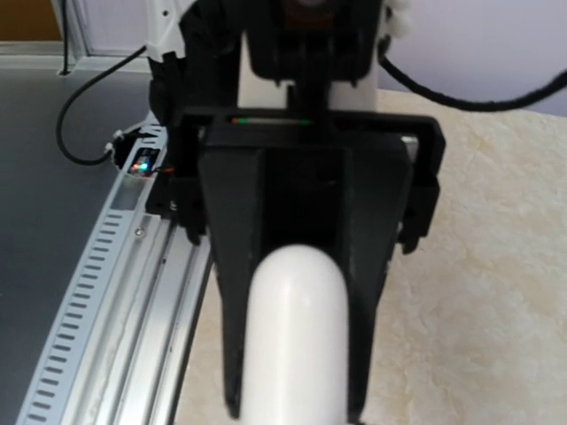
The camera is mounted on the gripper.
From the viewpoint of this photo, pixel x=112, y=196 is 49 cm away.
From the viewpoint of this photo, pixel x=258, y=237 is 13 cm away.
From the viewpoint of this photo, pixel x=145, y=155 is 53 cm away.
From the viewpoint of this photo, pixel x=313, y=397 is 9 cm away.
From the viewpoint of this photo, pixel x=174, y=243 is 45 cm away.
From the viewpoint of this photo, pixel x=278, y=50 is 12 cm away.
